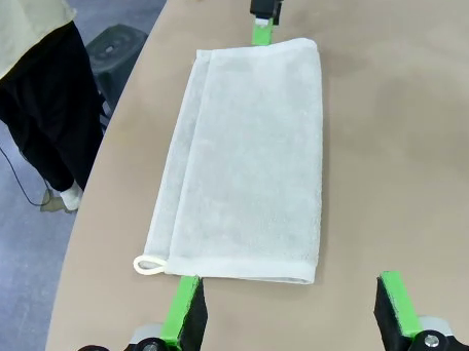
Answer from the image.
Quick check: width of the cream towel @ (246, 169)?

191 millimeters

